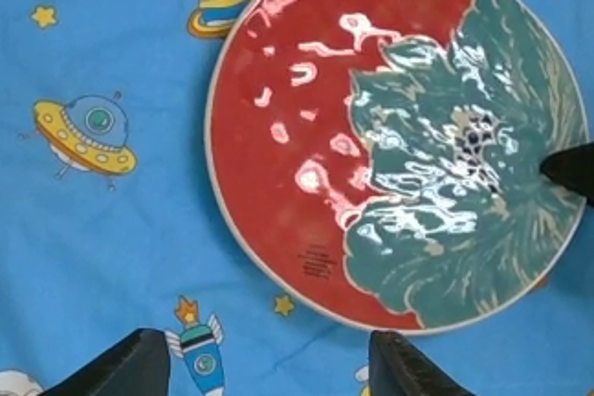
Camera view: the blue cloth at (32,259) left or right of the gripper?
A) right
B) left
B
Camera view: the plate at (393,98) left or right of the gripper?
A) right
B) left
A
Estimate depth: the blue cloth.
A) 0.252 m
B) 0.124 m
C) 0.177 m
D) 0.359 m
D
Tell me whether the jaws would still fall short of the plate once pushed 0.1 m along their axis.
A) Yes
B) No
A
